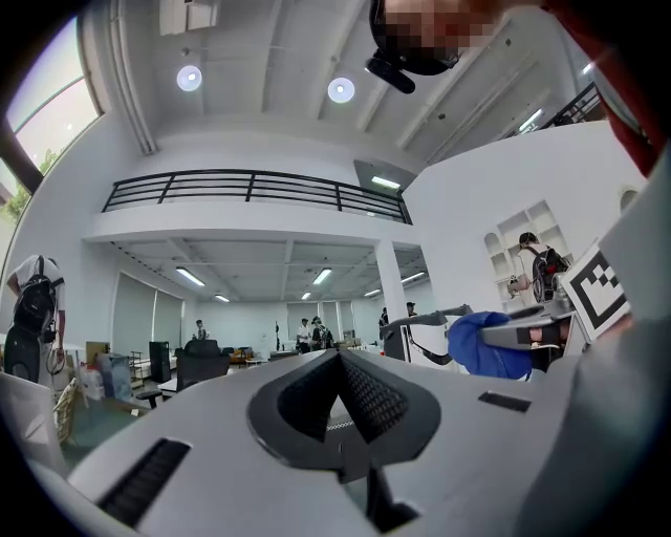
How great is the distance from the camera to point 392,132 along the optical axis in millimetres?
3686

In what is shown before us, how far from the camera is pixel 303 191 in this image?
2552 mm

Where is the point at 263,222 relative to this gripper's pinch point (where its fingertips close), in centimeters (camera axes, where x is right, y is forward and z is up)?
(-97.9, 184.0, 67.3)

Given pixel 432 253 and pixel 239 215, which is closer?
pixel 239 215

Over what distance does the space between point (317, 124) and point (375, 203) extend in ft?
8.970

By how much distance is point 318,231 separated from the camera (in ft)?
7.186

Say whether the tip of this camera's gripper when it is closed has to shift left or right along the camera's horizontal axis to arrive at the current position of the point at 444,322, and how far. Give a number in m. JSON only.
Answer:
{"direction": "right", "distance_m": 1.108}

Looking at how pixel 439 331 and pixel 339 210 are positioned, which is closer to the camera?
pixel 439 331

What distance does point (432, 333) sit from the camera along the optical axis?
4.421ft

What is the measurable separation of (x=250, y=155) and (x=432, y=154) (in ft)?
18.278

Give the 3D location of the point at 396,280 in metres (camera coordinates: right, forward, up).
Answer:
(0.959, 2.427, -0.180)

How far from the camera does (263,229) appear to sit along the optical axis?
192.7 cm

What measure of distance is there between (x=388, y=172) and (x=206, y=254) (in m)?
4.984

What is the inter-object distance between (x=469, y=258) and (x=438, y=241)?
2.065 ft

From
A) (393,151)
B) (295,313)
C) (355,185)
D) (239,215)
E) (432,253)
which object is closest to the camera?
(239,215)

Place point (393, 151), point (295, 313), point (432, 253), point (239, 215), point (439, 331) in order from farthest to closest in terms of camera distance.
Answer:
point (295, 313), point (393, 151), point (432, 253), point (239, 215), point (439, 331)

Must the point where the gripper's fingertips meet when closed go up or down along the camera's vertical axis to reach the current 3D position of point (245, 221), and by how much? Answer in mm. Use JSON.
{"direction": "up", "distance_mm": 678}

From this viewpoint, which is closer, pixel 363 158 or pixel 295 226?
pixel 295 226

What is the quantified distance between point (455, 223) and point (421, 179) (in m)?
1.216

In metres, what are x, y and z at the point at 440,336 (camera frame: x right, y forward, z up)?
(1.029, 1.331, -0.662)

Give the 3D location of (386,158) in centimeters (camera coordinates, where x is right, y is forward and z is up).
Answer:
(135.8, 371.1, 302.8)

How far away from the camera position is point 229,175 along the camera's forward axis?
7.084 feet

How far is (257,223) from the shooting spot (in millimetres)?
1914

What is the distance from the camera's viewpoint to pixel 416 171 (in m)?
4.149

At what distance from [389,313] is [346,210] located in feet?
6.329

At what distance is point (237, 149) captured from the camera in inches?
96.26

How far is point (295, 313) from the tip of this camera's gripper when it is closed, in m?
5.835
